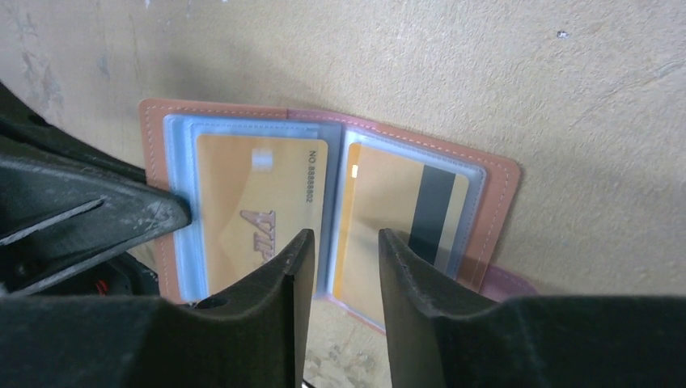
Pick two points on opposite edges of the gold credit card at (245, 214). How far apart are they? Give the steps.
Real size ≈ 5.4 cm
Edge pixels: (201, 214), (321, 214)
Size in the image = 321 − 201 = 120 px
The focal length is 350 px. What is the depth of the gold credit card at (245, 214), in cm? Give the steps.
Distance = focal length × real size / size in the image = 350 × 5.4 / 120 = 15.8 cm
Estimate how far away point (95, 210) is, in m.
0.147
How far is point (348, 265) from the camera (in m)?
0.177
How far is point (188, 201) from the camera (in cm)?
15.4
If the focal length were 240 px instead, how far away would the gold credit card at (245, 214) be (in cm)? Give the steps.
Distance = focal length × real size / size in the image = 240 × 5.4 / 120 = 10.8 cm
